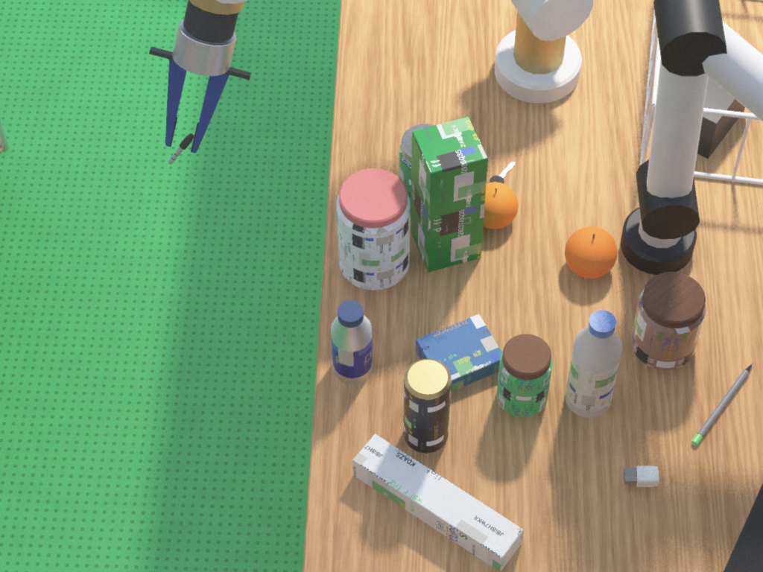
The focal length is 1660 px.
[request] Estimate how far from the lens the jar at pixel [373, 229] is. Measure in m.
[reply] 1.98
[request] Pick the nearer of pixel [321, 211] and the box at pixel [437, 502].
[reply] box at pixel [437, 502]
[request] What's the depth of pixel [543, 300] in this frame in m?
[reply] 2.08
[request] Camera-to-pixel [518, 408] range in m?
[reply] 1.96
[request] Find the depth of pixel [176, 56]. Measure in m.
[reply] 2.00
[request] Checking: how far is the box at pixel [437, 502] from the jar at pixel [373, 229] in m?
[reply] 0.34
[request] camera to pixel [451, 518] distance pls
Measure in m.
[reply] 1.87
